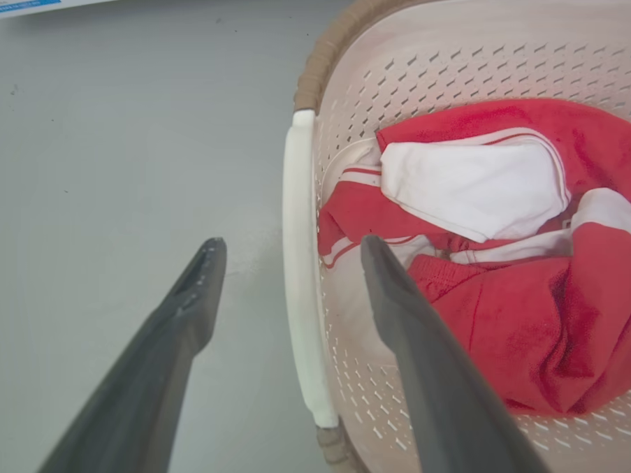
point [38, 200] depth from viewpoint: 316 millimeters
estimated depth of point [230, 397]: 309 millimeters
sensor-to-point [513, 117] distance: 254 millimeters
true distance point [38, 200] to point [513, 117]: 424 millimeters
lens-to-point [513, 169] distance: 252 millimeters
